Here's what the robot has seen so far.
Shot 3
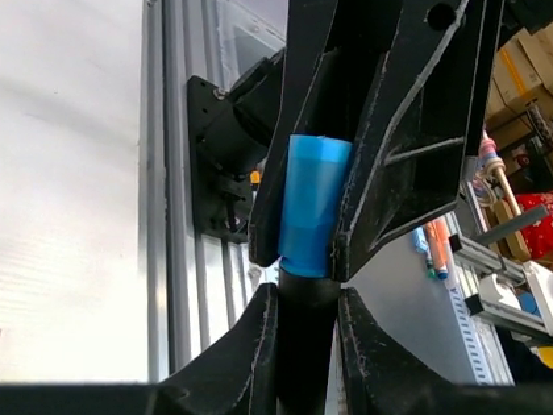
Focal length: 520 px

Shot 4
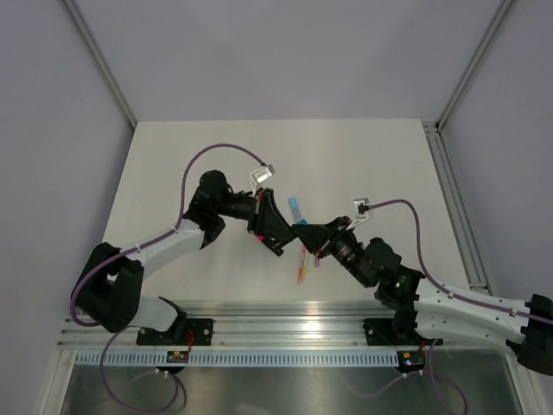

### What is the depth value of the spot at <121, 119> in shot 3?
around 0.489 m

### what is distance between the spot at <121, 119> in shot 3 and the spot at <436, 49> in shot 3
around 0.396 m

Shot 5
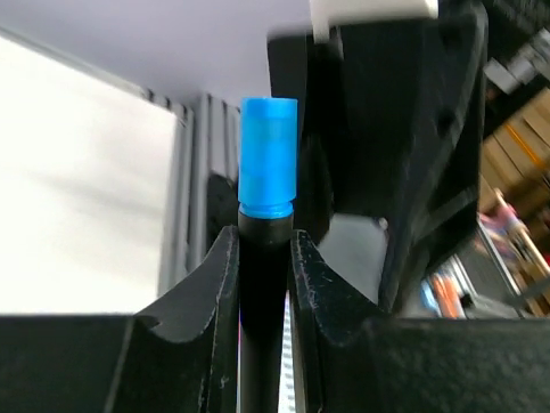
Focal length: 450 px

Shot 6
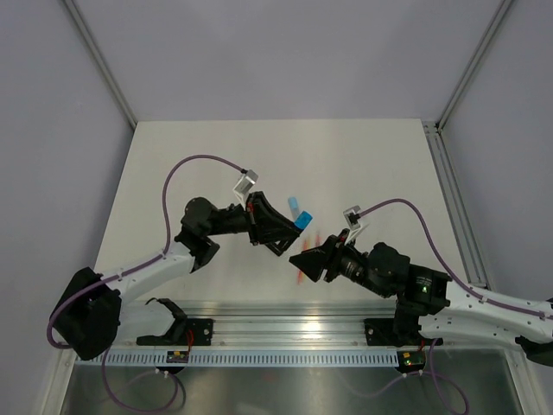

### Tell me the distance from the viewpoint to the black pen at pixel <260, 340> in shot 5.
around 0.143 m

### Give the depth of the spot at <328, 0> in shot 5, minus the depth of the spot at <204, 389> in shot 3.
0.120 m

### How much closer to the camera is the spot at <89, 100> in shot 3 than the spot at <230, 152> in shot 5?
0.225 m

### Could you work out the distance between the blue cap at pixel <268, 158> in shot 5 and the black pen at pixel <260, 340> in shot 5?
around 0.058 m

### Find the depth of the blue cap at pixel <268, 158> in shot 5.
around 0.128 m

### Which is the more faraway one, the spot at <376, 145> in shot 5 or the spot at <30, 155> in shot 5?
the spot at <30, 155> in shot 5

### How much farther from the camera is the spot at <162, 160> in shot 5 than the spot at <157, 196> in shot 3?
0.111 m

